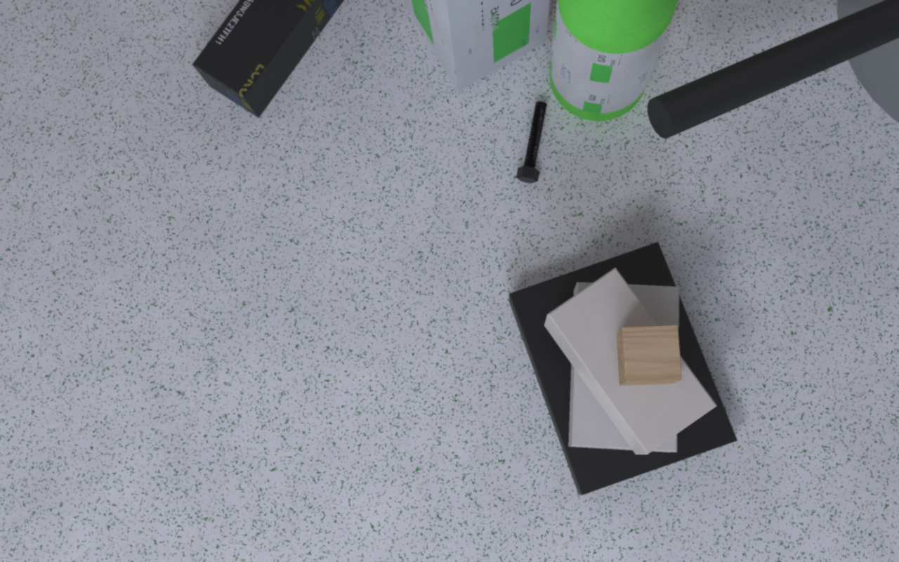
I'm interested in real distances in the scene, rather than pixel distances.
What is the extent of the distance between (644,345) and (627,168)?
18.5cm

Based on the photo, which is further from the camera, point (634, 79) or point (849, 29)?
point (634, 79)

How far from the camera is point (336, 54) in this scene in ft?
2.092

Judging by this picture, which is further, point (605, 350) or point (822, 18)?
point (822, 18)

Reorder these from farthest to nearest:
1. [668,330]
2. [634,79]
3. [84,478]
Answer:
[84,478] > [634,79] > [668,330]

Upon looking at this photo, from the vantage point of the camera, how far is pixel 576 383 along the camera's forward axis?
0.530 metres

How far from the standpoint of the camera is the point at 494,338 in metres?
0.596

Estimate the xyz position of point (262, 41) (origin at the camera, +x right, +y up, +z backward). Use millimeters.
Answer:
(-119, 152, -601)

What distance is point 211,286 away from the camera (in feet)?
2.012

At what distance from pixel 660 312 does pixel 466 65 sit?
19.7 centimetres

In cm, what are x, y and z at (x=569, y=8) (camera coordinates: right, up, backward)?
(6.4, 14.4, -50.0)

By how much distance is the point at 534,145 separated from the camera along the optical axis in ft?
1.996

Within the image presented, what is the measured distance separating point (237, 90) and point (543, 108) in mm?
195

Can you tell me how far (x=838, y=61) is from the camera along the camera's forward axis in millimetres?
493

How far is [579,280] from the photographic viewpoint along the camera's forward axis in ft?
1.866

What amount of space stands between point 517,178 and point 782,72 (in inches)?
7.22

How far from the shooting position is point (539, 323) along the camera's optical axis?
0.565m
